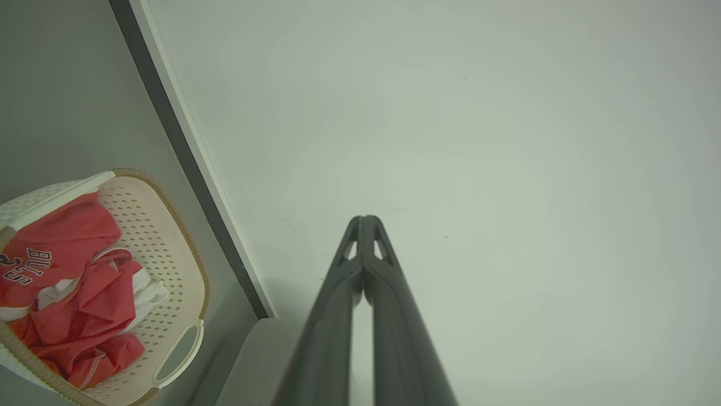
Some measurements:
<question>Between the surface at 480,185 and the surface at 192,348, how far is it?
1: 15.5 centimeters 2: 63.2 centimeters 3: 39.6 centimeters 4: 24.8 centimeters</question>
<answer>2</answer>
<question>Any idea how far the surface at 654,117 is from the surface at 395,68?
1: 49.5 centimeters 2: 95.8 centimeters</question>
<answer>1</answer>
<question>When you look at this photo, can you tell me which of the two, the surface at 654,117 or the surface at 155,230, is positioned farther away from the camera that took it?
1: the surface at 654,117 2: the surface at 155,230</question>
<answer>1</answer>
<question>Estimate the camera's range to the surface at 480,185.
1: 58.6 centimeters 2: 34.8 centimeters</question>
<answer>1</answer>
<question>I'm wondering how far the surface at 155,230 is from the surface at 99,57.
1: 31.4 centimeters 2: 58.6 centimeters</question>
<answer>1</answer>
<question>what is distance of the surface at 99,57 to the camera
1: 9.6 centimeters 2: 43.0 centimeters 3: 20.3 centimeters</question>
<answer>2</answer>
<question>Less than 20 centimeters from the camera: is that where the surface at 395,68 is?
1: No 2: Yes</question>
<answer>1</answer>
